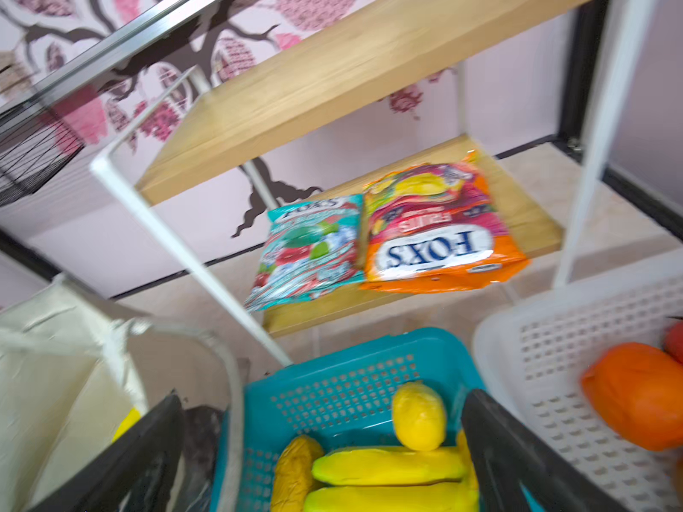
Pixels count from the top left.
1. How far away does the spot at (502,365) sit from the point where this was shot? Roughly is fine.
Maybe 27 cm.
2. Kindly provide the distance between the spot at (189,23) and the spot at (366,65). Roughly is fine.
Looks like 43 cm.
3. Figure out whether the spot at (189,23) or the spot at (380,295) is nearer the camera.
Looks like the spot at (380,295).
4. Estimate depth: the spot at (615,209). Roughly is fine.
Roughly 43 cm from the viewpoint.
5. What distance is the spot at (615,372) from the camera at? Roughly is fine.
About 26 cm from the camera.
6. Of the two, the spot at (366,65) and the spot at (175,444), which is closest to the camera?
Pretty sure it's the spot at (175,444).
